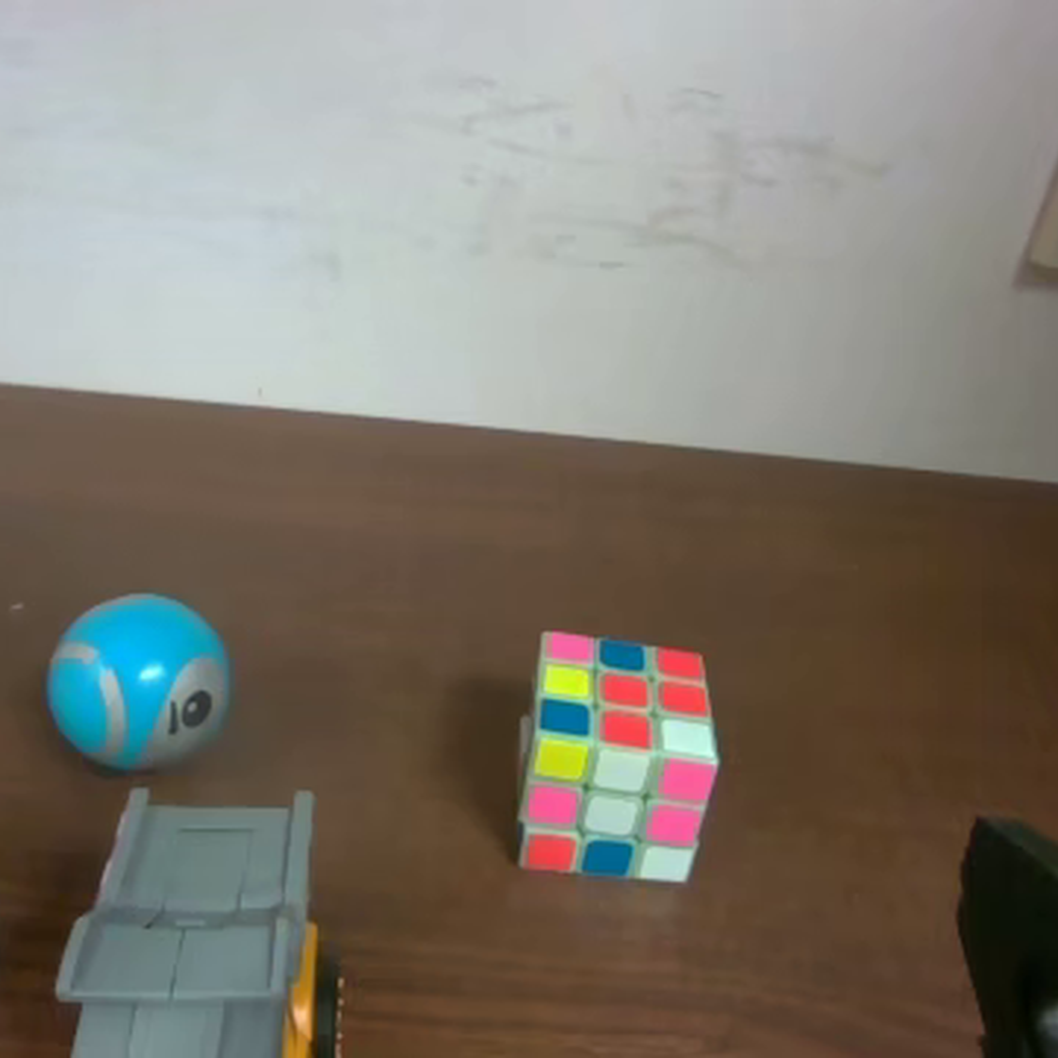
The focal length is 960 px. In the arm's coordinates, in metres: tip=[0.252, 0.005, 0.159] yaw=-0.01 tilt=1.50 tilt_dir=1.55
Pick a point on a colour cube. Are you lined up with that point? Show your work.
Colour cube: pixel (618, 724)
Where the gripper would land, going straight down: below the image
Gap right in the image ≈ 0.061 m
Gap up in the image ≈ 0.162 m
Image right, in the arm's axes = (cos(yaw), sin(yaw)) = (cos(-0.01), sin(-0.01)) = (1.000, -0.010)
Image up, in the arm's axes = (-sin(yaw), cos(yaw)) = (0.010, 1.000)
Move = gap right × image right + gap up × image up = 0.061 × (1.000, -0.010) + 0.162 × (0.010, 1.000) = (0.063, 0.161) m
Target = tip + move = (0.252, 0.005) + (0.063, 0.161) = (0.315, 0.166) m
Distance to move = √(0.063² + 0.161²) = 0.173 m
Lined up (within 0.02 m)? 0.173 ≥ 0.02, so no
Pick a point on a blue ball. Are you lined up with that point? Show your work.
Blue ball: pixel (142, 662)
Where the gripper would land, going straight down: below the image
Gap right in the image ≈ -0.090 m
Gap up in the image ≈ 0.181 m
Image right, in the arm's axes = (cos(yaw), sin(yaw)) = (cos(-0.01), sin(-0.01)) = (1.000, -0.010)
Image up, in the arm's axes = (-sin(yaw), cos(yaw)) = (0.010, 1.000)
Move = gap right × image right + gap up × image up = -0.090 × (1.000, -0.010) + 0.181 × (0.010, 1.000) = (-0.088, 0.182) m
Target = tip + move = (0.252, 0.005) + (-0.088, 0.182) = (0.164, 0.187) m
Distance to move = √((-0.088)² + 0.182²) = 0.202 m
Lined up (within 0.02 m)? 0.202 ≥ 0.02, so no
